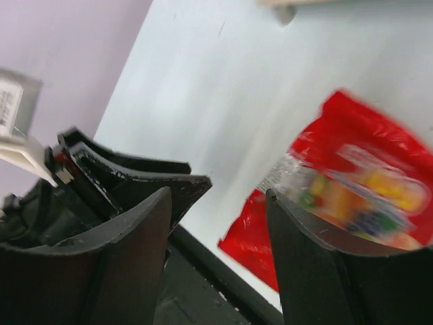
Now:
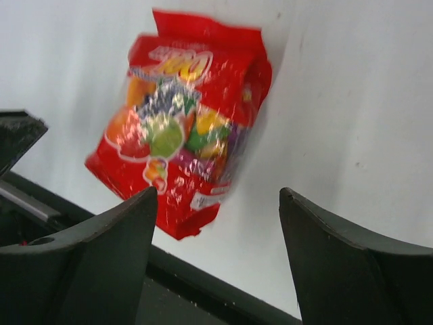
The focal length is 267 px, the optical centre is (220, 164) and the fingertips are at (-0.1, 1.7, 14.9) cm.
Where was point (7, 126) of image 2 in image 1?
[192, 181]
